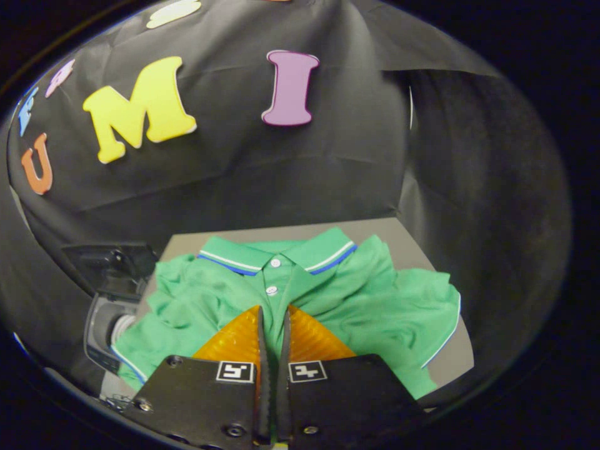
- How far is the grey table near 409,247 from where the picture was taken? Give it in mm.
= 249
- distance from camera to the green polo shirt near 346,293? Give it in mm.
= 165
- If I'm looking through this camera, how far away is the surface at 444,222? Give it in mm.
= 467
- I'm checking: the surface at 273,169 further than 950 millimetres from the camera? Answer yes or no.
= No.
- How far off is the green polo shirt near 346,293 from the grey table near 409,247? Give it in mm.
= 144
